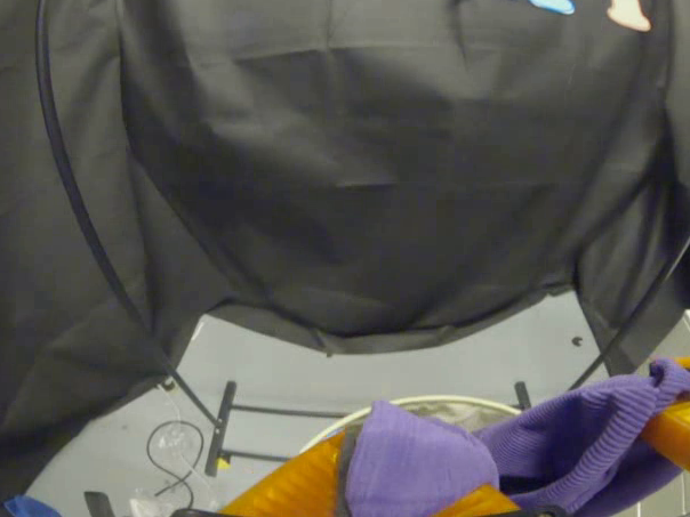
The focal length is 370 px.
range to the spot at pixel 131,241 - 924 mm
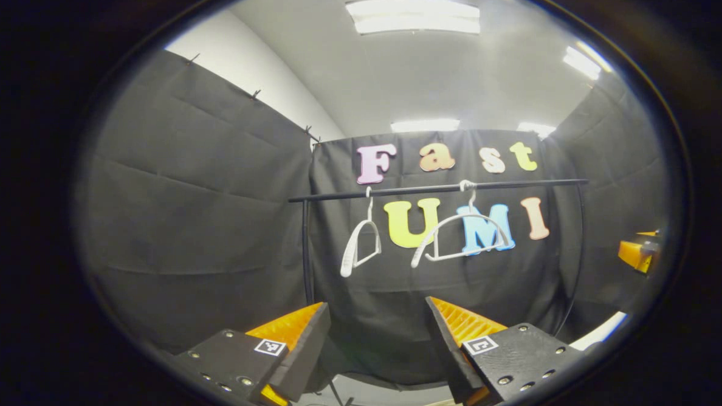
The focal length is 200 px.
range to the spot at pixel 373,62 - 1794 mm
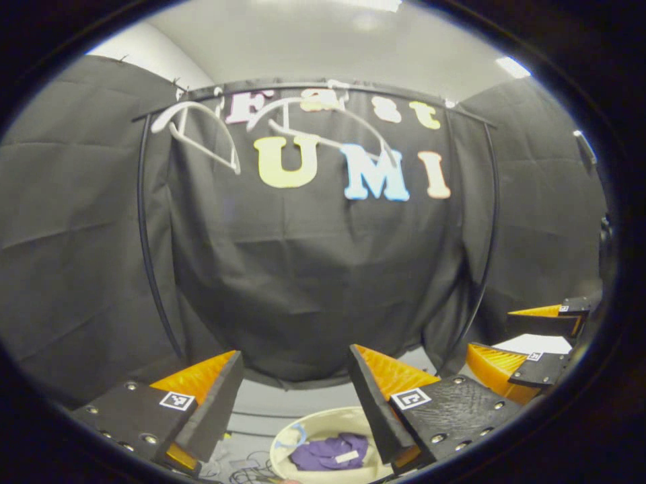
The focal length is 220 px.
range to the black arched clothes rack at 143,235 - 356 mm
